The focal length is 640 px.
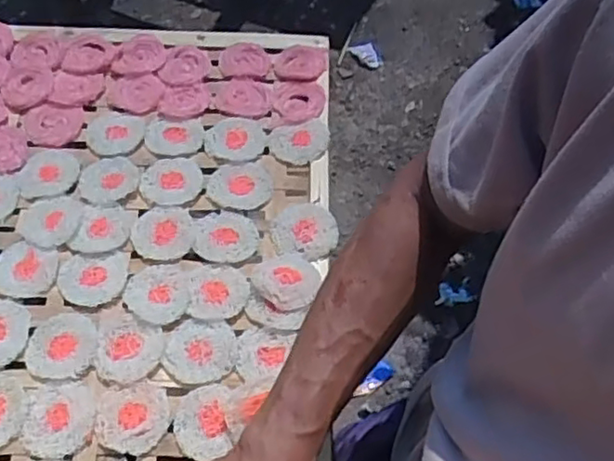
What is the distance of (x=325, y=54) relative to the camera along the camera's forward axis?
774 mm

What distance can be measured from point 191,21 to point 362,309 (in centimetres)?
163.7

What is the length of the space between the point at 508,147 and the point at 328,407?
0.216 metres

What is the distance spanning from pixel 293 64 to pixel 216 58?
93mm

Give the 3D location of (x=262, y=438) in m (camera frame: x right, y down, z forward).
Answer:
(-0.031, 0.145, 0.444)

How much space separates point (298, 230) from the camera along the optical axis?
659 millimetres

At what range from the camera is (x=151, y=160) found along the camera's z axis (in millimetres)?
696

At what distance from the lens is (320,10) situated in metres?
1.914

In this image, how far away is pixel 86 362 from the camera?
575mm

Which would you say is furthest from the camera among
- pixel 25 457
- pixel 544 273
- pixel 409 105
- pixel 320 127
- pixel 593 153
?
pixel 409 105

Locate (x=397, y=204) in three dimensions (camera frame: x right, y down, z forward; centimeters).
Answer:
(6.2, -1.8, 44.2)

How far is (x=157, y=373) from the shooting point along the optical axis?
22.70 inches

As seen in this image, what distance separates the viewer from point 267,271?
24.42 inches

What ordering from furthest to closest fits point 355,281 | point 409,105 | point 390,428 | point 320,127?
point 409,105, point 320,127, point 390,428, point 355,281

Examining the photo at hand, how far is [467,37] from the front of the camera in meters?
1.847

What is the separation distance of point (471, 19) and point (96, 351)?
5.390 feet

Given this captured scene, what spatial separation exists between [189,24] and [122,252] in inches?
55.73

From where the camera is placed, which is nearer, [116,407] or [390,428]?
[116,407]

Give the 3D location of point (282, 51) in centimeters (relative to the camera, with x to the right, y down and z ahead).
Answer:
(-3.0, -22.0, 78.2)

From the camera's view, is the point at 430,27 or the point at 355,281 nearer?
the point at 355,281

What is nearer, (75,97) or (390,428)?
(390,428)

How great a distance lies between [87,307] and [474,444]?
0.380 meters

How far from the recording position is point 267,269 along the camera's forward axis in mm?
625
